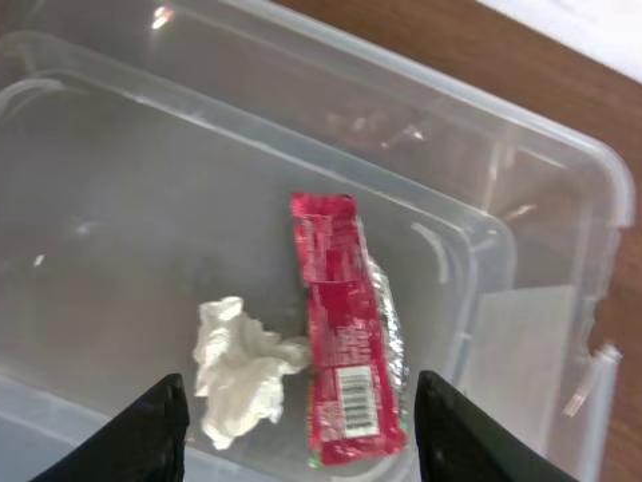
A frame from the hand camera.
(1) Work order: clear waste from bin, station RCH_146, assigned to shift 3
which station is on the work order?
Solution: The work order lists station RCH_146.
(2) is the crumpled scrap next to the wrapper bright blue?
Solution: no, it's white
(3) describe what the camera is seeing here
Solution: A gripper's two dark fingers are over a clear plastic bin holding a red wrapper and a crumpled white scrap, with a brown surface outside the bin.
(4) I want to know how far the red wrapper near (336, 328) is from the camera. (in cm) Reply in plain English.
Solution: The red wrapper near (336, 328) appears at a camera distance of 21.5cm.
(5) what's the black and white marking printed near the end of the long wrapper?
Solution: a barcode
